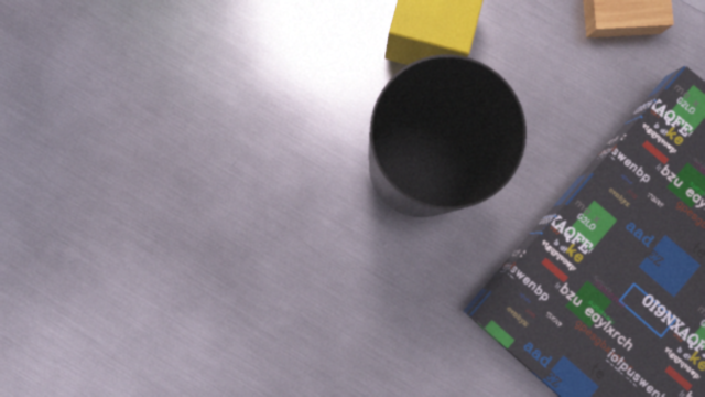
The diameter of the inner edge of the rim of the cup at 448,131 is 6.3 centimetres.
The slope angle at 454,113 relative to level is 88°.
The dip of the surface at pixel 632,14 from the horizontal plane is 0°.
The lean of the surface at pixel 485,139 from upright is 1°.
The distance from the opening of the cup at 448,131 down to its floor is 9.9 centimetres.
